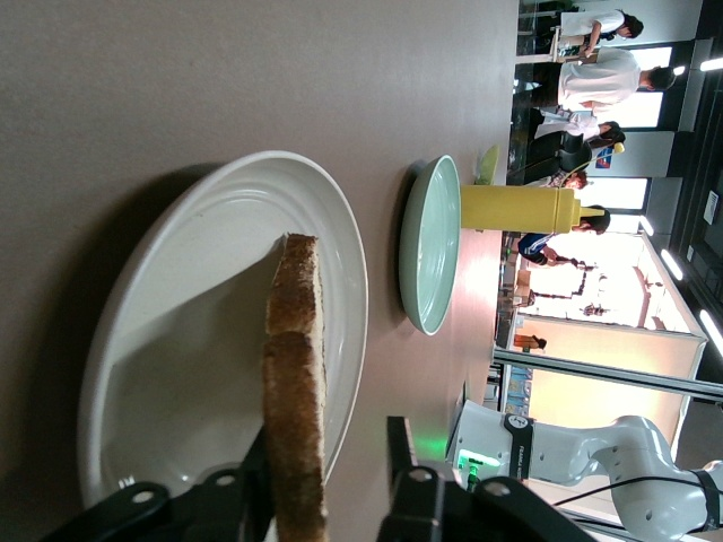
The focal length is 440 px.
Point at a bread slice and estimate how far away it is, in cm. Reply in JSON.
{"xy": [295, 375], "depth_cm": 11.8}
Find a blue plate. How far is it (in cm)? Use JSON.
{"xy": [430, 302], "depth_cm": 56.1}
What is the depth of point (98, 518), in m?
0.100
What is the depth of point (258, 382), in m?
0.227
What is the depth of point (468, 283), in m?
0.909
